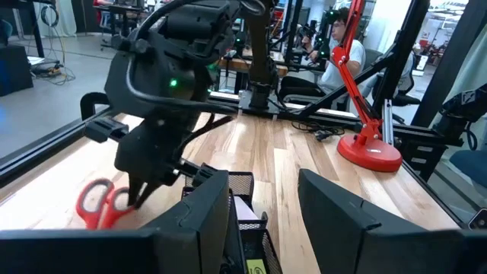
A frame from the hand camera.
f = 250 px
[INFO] the scissors at (90, 215) target offset from fingertips: left: 0.221 m, down: 0.155 m, forward: 0.178 m
